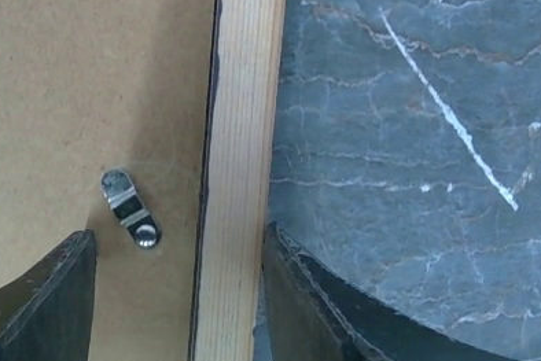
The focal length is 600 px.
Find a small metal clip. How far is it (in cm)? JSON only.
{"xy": [121, 194], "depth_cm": 15.7}
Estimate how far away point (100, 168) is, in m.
0.16
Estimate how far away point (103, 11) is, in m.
0.15
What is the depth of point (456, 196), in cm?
16.7
